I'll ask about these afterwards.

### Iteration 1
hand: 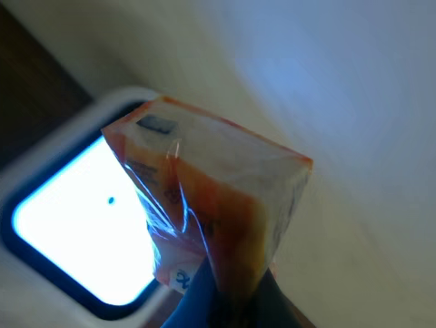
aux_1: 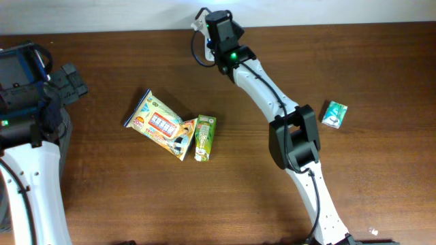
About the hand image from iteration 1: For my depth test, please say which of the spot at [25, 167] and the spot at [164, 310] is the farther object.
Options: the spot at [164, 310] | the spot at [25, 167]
the spot at [164, 310]

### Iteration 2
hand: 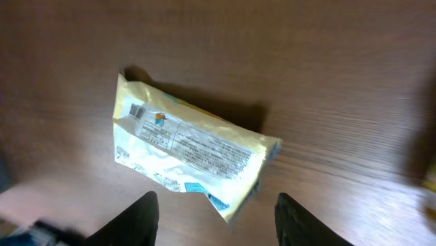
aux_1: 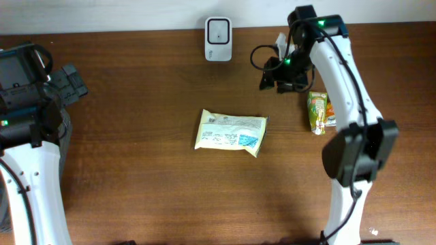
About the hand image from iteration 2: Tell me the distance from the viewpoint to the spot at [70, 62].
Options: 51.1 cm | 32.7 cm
32.7 cm
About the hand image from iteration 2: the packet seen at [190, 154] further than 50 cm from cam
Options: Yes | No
No
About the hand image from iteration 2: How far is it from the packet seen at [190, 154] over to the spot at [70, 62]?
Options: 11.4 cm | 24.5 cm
24.5 cm
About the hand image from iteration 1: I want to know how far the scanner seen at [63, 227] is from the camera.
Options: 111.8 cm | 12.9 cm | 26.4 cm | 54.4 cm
12.9 cm
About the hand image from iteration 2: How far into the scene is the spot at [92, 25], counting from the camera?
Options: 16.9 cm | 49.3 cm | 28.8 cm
28.8 cm
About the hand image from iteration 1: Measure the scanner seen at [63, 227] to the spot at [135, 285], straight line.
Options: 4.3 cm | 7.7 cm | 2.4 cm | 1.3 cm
4.3 cm
